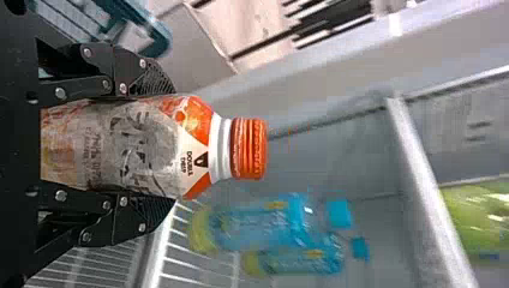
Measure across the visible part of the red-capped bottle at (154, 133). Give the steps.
Actual span ≈ 5.5 cm
Opposite edges: (154, 97), (154, 193)
Span in the image = 193 - 97 = 96 px
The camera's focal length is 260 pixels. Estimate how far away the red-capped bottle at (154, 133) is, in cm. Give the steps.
Depth = focal length * actual span / span in the image = 260 * 5.5 / 96 = 14.9 cm
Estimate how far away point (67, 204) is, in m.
0.10
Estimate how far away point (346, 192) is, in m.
0.52
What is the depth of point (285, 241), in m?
0.29
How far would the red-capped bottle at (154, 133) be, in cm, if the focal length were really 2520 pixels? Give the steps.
Depth = focal length * actual span / span in the image = 2520 * 5.5 / 96 = 144.4 cm
